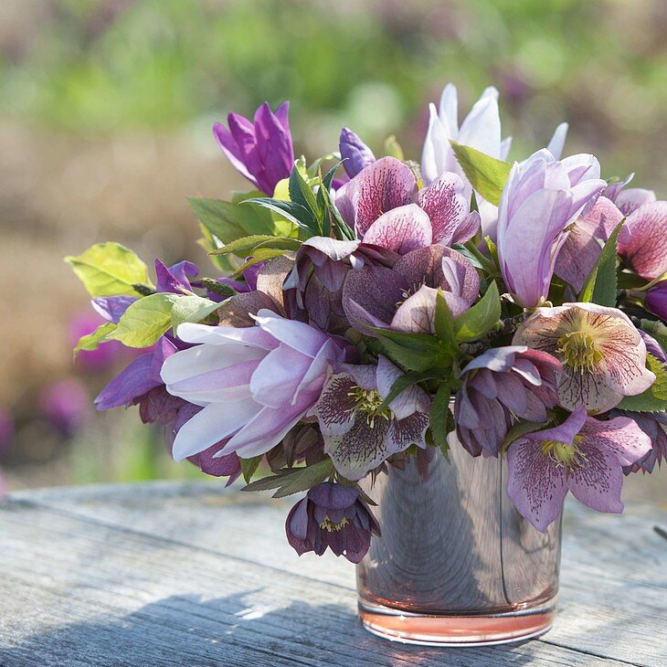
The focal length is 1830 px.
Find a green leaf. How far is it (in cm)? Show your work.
Location: (293, 479)
Endpoints: (241, 489), (333, 469)
Size in the image = √((333 - 241)² + (489 - 469)²) = 94 px
True size ≈ 4.1 cm
Distance = focal length × true size / size in the image = 1830 × 4.1 / 94 = 79.8 cm
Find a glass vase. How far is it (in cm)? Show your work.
Location: (456, 558)
Endpoints: (372, 486), (545, 630)
Size in the image = √((545 - 372)² + (630 - 486)²) = 225 px
True size ≈ 10.4 cm
Distance = focal length × true size / size in the image = 1830 × 10.4 / 225 = 84.6 cm
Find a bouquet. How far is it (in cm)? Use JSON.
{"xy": [424, 322], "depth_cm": 74.9}
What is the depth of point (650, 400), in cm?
77.9
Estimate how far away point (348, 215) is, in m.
0.780
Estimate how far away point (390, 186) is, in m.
0.782
